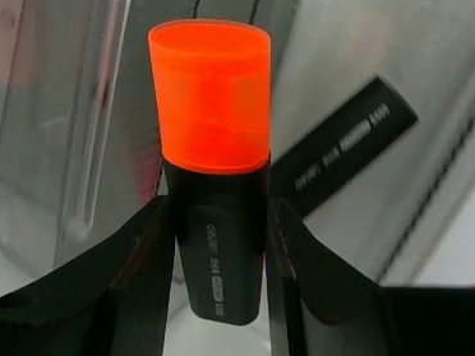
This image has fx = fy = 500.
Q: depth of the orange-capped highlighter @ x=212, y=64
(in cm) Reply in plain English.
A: 10.0cm, roughly.
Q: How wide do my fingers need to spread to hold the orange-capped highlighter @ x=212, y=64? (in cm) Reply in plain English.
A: It's about 2.5cm across.
